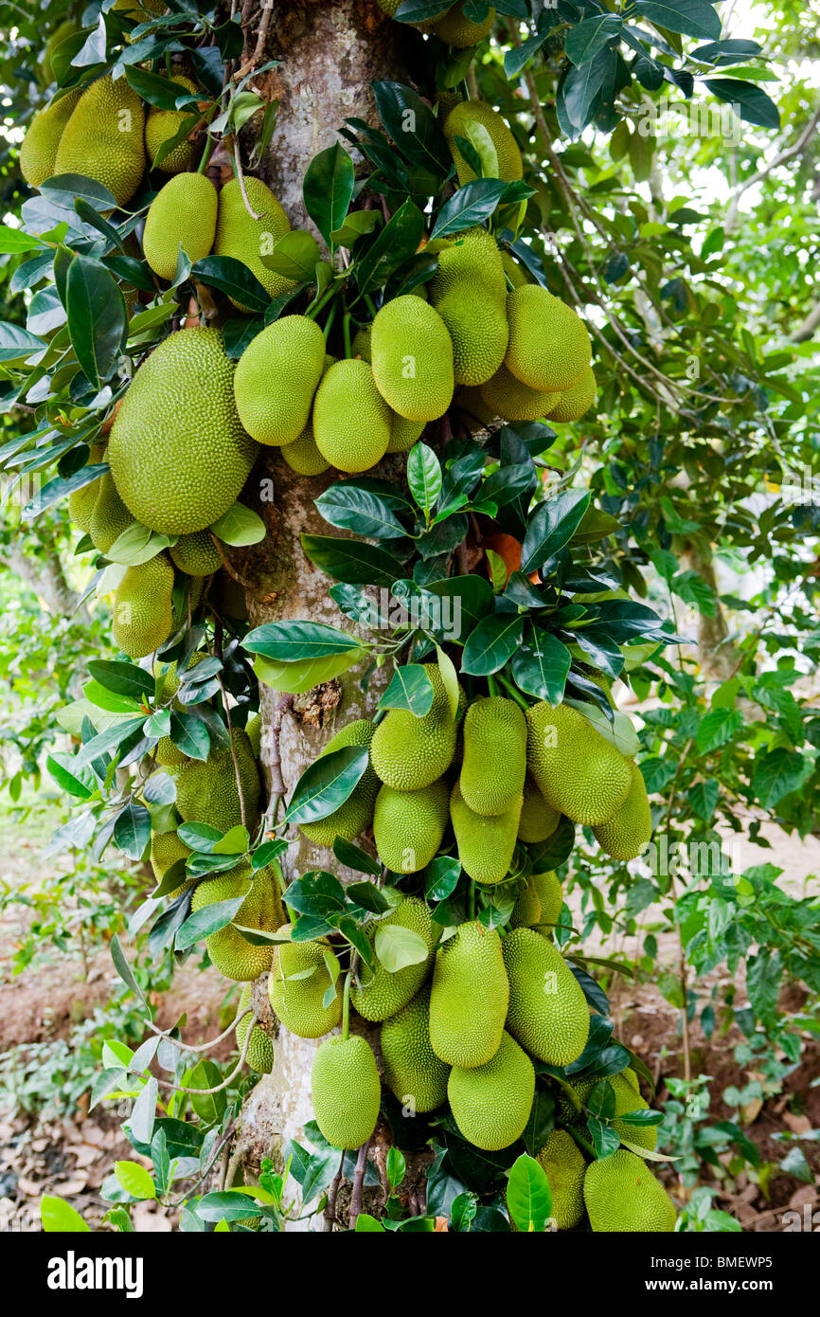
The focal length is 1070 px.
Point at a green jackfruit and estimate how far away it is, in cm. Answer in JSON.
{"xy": [182, 438], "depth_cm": 203.7}
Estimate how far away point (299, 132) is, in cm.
221.1
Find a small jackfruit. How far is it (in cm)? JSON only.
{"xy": [469, 997], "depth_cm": 191.9}
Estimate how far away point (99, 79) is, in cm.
231.4
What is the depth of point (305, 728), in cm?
219.7
